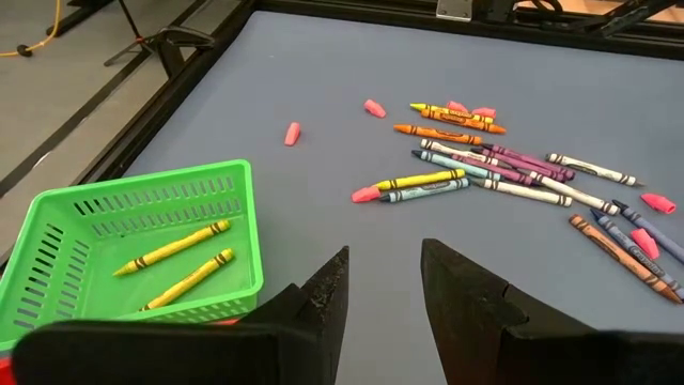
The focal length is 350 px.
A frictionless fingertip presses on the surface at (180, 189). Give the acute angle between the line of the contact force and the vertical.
80°
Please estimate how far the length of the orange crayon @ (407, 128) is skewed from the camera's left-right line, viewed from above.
14°
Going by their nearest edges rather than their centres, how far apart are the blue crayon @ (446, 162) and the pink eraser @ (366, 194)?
0.064 m
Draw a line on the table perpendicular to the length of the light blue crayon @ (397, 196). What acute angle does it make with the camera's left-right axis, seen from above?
76°
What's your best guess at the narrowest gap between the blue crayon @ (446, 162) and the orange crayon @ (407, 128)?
0.027 m
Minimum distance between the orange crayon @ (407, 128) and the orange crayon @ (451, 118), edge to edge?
0.019 m
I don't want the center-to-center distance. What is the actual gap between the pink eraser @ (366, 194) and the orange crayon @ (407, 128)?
0.089 m
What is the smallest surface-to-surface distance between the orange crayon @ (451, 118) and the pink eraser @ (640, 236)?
0.146 m
